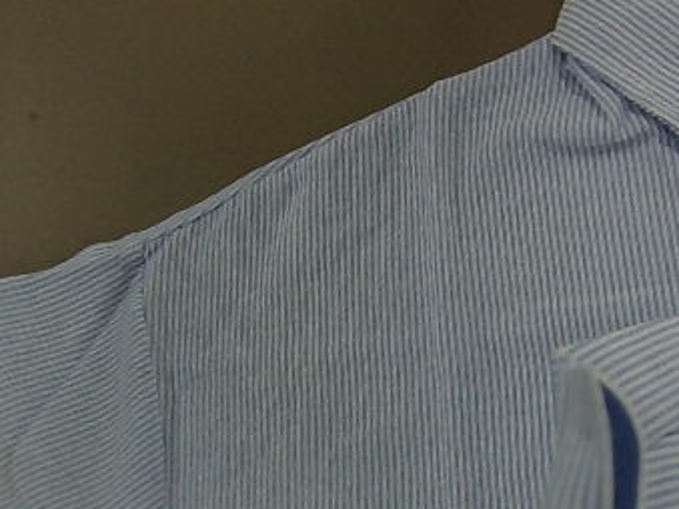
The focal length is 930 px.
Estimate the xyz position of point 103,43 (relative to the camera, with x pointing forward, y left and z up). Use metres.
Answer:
(0.418, 0.101, 0.090)

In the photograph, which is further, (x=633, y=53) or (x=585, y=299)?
(x=633, y=53)

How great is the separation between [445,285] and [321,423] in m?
0.07

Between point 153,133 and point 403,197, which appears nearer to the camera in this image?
point 403,197

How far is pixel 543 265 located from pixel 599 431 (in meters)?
0.14

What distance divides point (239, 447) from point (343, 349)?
52 mm

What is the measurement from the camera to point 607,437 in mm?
174

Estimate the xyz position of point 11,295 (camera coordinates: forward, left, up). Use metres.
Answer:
(0.383, 0.131, -0.017)

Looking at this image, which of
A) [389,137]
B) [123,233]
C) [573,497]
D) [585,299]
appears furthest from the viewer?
[123,233]

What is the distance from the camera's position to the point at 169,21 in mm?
407

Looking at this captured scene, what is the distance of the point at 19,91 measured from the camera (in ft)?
1.40

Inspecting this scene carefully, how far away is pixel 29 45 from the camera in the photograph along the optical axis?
43.3cm

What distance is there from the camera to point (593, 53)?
328 millimetres

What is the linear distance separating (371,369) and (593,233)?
0.09 m

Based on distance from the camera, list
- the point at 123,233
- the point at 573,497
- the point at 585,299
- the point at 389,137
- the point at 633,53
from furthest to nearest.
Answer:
the point at 123,233
the point at 389,137
the point at 633,53
the point at 585,299
the point at 573,497

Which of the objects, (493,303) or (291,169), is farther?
(291,169)

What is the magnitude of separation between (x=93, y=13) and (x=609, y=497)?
33.5 centimetres

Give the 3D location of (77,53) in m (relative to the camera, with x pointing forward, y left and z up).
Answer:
(0.421, 0.113, 0.086)

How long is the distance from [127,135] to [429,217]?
14.1 cm

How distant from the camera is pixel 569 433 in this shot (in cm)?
18.2

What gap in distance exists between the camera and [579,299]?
0.30 meters

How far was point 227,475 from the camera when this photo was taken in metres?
0.33

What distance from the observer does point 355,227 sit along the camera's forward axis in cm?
34.3
